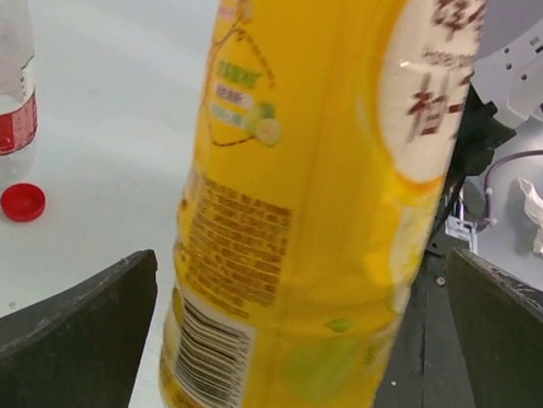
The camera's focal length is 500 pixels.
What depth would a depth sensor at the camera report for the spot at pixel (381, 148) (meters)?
0.10

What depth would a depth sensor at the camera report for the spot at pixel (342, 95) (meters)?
0.09

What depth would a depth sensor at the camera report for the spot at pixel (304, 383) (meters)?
0.12

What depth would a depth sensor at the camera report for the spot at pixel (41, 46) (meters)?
0.52

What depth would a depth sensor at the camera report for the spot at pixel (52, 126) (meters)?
0.47

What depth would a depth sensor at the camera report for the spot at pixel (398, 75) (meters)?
0.09

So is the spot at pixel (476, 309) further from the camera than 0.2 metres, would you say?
Nope

